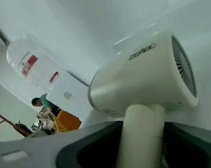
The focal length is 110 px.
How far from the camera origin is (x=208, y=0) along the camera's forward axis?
3.16 inches

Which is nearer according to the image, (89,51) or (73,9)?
(73,9)

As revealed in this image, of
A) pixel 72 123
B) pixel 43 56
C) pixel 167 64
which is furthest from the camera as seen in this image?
pixel 72 123

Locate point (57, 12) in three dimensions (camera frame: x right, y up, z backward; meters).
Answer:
(-0.177, 0.230, -0.347)

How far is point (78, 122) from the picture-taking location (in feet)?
5.285

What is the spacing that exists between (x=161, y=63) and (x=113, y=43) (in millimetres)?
277

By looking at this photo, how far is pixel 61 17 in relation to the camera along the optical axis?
360mm

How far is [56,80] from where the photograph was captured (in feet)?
3.301

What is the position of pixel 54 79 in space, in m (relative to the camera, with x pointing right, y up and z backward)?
(-0.450, 0.032, -1.020)

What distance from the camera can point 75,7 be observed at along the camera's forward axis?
278 millimetres

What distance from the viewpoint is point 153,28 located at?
16.9cm

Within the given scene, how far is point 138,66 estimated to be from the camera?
0.083 meters

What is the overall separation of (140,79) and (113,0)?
198 millimetres

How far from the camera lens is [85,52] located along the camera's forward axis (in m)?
0.492

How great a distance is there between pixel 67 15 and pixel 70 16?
0.044ft

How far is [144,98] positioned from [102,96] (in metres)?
0.044

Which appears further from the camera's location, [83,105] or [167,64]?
[83,105]
